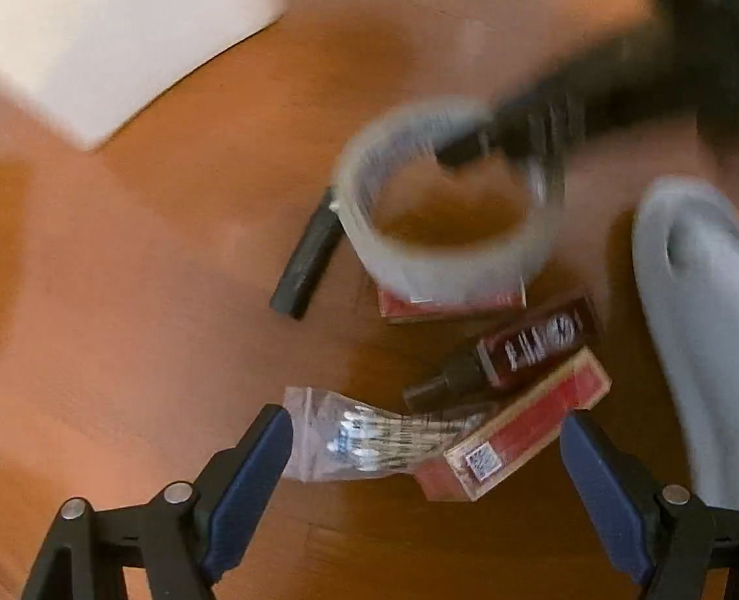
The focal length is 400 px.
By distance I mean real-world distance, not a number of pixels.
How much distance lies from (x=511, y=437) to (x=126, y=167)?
10.87 inches

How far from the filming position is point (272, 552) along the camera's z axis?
18.3cm

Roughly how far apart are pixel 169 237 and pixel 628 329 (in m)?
0.279

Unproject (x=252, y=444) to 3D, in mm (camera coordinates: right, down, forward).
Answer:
(-31, 36, 95)

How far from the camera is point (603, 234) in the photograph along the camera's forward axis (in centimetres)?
21.1

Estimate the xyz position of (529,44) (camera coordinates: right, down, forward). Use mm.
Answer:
(112, -192, 237)

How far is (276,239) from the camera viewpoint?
0.214 m

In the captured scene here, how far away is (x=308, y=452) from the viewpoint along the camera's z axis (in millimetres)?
192

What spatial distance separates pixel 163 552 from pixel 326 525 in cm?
14.7

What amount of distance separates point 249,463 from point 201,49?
279 millimetres

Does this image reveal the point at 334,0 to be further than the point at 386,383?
Yes

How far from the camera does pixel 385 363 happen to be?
20.0cm

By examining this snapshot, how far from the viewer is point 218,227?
216 mm

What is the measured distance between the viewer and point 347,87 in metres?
0.231

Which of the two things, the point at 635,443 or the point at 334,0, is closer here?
the point at 635,443

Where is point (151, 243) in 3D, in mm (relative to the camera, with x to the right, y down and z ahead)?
(-133, -34, 216)

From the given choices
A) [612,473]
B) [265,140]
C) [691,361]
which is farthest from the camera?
[265,140]

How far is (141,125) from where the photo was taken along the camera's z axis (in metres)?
0.233

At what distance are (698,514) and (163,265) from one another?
255 millimetres

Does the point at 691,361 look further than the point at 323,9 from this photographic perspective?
No

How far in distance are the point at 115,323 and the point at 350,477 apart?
164 millimetres

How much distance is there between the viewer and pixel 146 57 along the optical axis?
0.203 m

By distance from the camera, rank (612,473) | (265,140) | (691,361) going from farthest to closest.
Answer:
1. (265,140)
2. (691,361)
3. (612,473)
